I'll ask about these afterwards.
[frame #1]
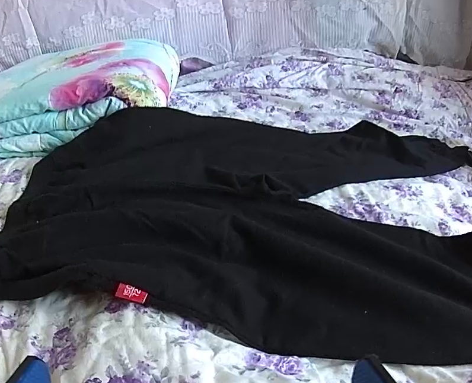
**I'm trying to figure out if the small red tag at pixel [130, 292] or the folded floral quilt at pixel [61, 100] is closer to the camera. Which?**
the small red tag

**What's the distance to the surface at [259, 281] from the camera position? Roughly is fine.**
0.30 metres

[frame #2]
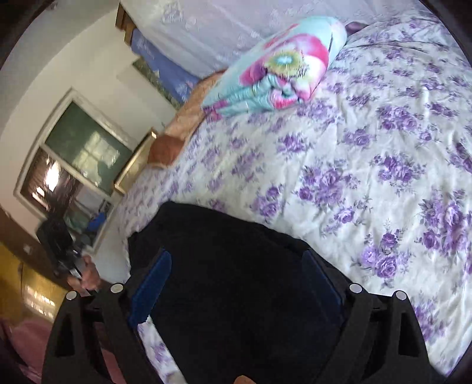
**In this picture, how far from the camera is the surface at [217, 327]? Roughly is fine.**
0.17 metres

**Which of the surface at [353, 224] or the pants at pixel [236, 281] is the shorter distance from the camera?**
the surface at [353, 224]

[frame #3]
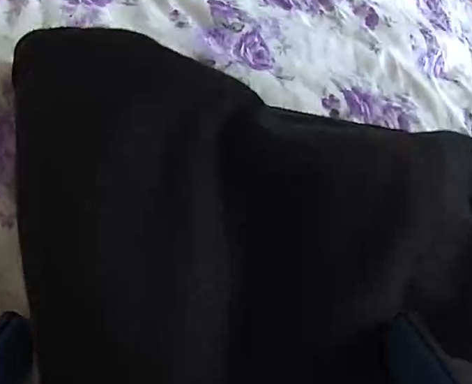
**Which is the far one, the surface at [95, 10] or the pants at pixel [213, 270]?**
the surface at [95, 10]

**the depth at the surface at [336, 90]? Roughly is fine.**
0.19 metres

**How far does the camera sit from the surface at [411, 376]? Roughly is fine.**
0.09 metres

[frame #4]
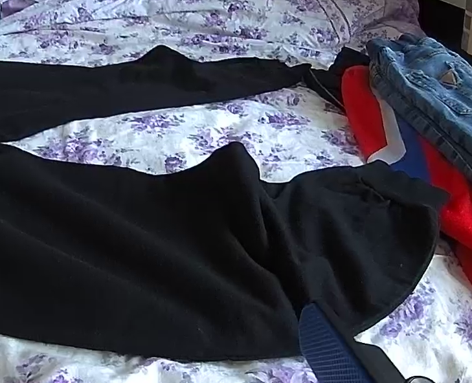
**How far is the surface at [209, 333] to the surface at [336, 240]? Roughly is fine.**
0.13 metres

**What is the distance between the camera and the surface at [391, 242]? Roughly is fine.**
0.32 metres

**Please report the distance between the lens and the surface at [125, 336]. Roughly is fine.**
0.21 metres

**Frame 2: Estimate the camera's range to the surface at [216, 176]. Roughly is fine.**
0.38 metres

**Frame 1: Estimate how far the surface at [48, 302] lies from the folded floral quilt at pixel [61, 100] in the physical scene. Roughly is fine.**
0.35 metres

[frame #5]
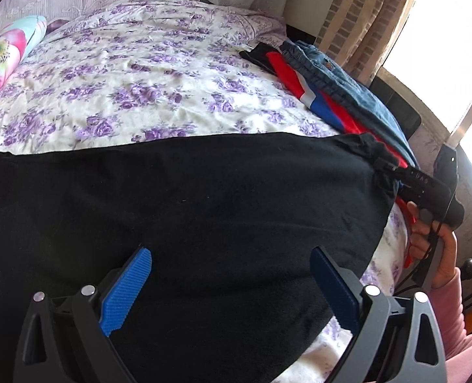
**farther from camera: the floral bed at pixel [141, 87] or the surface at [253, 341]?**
the floral bed at pixel [141, 87]

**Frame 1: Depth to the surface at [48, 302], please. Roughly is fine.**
0.26 metres

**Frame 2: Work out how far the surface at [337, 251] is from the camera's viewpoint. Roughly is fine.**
0.15 metres

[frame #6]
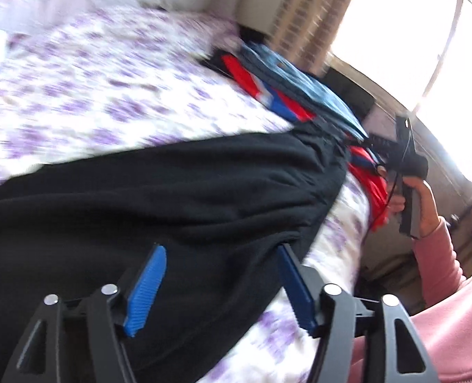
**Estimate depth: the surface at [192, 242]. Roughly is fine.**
0.17 metres

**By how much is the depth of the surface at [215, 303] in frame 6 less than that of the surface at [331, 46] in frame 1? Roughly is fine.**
0.72 metres

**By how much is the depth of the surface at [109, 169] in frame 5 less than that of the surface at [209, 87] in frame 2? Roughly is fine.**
0.59 metres

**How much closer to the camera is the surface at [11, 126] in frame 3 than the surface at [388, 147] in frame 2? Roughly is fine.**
0.04 metres

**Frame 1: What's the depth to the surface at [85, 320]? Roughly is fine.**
0.24 metres

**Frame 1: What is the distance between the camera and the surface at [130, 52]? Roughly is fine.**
0.70 metres

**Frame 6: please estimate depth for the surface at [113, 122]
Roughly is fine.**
0.24 metres

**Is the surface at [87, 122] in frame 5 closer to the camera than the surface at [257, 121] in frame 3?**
nope

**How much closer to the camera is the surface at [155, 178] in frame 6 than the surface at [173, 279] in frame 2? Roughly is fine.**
0.04 metres

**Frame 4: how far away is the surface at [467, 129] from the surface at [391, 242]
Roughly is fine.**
0.17 metres

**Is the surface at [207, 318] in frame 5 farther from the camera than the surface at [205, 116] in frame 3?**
nope

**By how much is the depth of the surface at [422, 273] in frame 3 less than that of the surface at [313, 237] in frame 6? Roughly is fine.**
0.10 metres

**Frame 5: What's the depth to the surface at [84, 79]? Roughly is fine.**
0.21 metres

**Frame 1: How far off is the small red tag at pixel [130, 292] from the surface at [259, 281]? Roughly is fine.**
0.11 metres

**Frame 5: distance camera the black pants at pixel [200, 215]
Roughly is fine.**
0.13 metres

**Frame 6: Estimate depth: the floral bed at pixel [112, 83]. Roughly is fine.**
0.31 metres

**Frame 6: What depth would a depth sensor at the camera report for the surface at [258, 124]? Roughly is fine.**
0.39 metres

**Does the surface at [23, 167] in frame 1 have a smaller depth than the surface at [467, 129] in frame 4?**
nope

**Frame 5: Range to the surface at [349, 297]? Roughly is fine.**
0.06 metres

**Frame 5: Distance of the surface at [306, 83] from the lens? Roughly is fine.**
0.41 metres

